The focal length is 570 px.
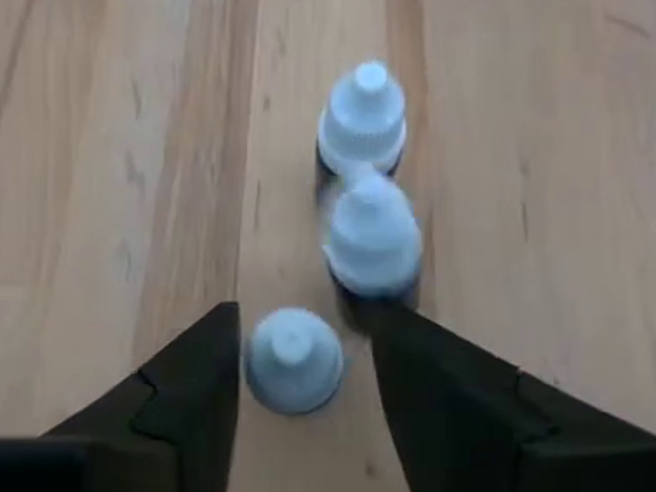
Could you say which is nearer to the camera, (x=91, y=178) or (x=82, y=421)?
(x=82, y=421)

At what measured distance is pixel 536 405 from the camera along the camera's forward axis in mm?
70

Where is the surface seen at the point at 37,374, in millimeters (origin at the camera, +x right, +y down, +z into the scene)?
(-69, 31, 126)

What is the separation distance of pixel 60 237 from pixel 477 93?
0.380 ft

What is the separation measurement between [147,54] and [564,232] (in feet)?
0.394

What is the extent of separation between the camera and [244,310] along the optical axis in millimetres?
134

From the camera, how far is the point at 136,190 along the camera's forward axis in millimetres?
142

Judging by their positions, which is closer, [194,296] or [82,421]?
[82,421]

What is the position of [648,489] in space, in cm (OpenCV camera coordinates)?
(2.4, 1.8, 4.6)

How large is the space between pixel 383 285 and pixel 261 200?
4.6 centimetres

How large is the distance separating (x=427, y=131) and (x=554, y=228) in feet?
0.127

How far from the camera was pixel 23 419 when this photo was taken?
123 mm

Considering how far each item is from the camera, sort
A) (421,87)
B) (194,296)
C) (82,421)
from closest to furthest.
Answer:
1. (82,421)
2. (194,296)
3. (421,87)

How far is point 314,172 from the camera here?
0.146 meters

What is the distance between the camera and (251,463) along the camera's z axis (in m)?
0.124

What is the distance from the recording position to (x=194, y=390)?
68mm

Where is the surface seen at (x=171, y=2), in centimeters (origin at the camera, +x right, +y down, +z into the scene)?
(-4.7, -7.3, 16.2)

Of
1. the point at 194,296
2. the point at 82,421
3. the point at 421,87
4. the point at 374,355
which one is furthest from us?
the point at 421,87

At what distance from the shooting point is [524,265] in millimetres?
141

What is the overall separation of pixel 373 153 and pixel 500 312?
0.051m

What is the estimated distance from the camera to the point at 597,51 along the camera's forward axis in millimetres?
161

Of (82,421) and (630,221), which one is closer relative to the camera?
(82,421)
